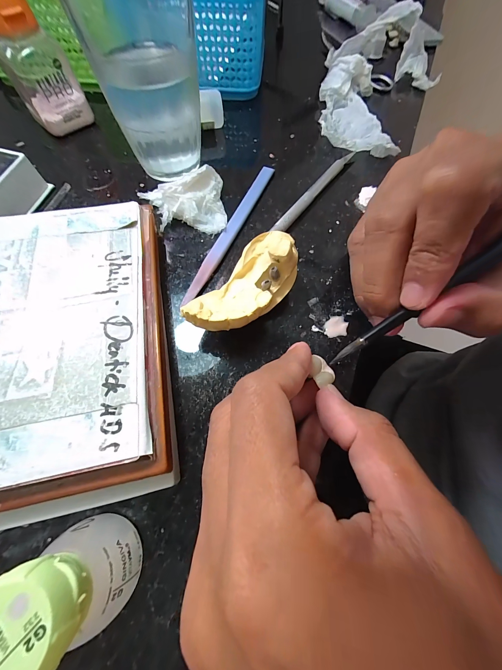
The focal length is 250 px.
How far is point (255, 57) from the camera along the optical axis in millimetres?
217

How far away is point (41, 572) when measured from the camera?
0.065 meters

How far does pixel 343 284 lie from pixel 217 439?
0.120 meters

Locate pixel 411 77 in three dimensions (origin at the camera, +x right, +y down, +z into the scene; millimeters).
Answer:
(166, -266, 257)

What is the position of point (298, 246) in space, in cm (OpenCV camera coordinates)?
(3.2, -6.0, 16.7)

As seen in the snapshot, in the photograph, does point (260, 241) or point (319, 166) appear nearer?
point (260, 241)

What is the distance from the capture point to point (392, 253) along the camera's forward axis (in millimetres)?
101

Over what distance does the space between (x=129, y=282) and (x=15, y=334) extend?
0.175ft

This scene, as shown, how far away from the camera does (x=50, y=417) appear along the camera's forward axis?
96 mm

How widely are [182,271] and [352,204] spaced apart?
0.133 meters

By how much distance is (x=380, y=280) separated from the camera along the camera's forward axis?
4.20 inches

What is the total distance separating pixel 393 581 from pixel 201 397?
0.093 meters

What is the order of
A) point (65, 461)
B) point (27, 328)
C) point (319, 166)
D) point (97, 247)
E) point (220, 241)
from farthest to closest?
1. point (319, 166)
2. point (220, 241)
3. point (97, 247)
4. point (27, 328)
5. point (65, 461)

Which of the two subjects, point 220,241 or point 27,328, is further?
point 220,241

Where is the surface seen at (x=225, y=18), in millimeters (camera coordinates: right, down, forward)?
(-20, -249, 196)

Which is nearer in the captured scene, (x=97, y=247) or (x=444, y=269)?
(x=444, y=269)

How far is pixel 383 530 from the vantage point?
66 mm

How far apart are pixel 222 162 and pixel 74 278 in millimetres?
187

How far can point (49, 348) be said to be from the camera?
0.358ft

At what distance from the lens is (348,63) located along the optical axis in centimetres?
22.7

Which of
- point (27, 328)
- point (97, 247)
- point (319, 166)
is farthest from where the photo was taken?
point (319, 166)

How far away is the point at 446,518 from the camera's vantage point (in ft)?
0.226
